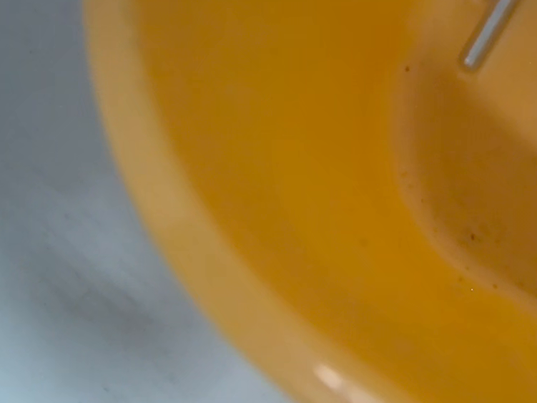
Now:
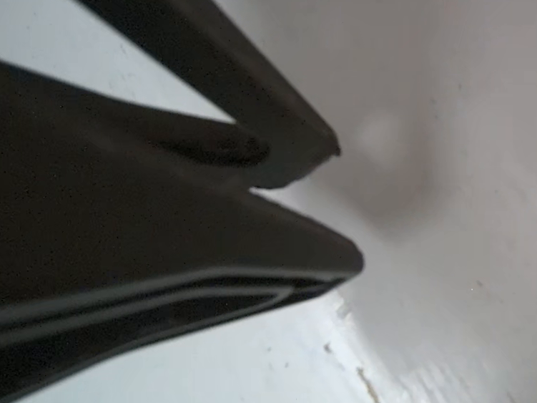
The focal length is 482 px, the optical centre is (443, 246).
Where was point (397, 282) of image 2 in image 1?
out of view
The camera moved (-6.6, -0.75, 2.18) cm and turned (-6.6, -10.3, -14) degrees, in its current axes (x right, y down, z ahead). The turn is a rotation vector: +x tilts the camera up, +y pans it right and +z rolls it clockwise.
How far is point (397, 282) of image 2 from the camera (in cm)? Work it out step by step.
Match in image 1: out of view, so can't triangulate
Depth by eye ≈ 10.4 cm
